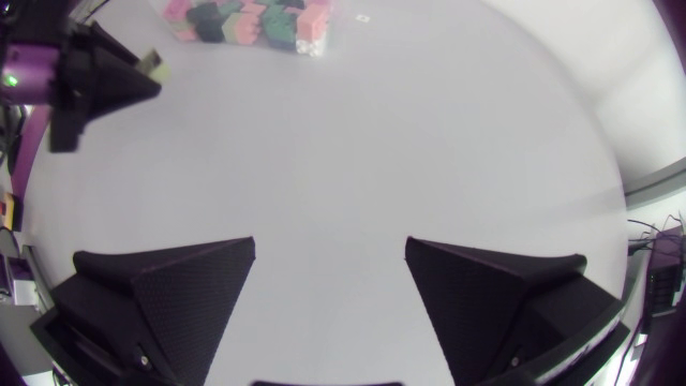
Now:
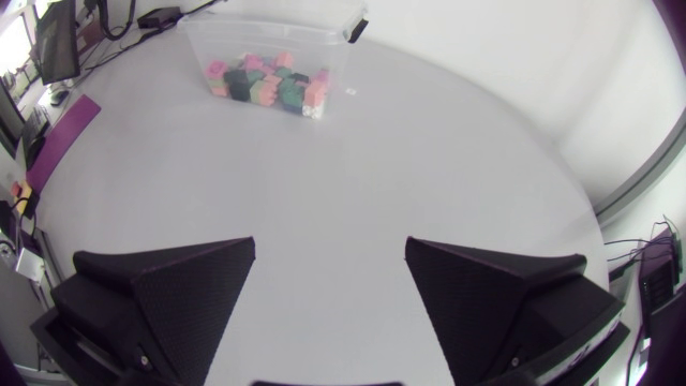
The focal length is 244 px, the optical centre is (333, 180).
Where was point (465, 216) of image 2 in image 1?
[510, 195]
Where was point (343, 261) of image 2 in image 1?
[360, 265]
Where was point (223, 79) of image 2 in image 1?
[187, 20]
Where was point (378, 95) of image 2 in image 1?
[399, 24]
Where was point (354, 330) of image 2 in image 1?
[372, 348]
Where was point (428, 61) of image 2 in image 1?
out of view
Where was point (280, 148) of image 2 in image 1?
[267, 102]
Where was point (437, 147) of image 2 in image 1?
[478, 98]
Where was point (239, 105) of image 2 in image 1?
[213, 47]
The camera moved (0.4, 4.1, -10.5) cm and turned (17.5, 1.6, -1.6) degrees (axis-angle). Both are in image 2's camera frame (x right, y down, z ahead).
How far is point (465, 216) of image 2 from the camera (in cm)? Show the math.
Same point in image 1: (510, 195)
Lens distortion: too large to triangulate
Depth by eye ≈ 33.4 cm
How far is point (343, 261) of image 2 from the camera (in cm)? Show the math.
Same point in image 1: (360, 265)
Lens distortion: small
Corrected for the turn = (360, 265) rotated by (-17.5, -1.6, 1.6) degrees = (353, 362)
Shift in y = 362 - 261 = 101 px
Pixels from centre = 362 - 180 = 182 px
Depth = (focal length · move down - pixels from centre · move ahead) / shift = (244 · 4.1 - 182 · (-10.5)) / 101 = (1000.4 - (-1911)) / 101 = 2911.4 / 101 = 28.8 cm
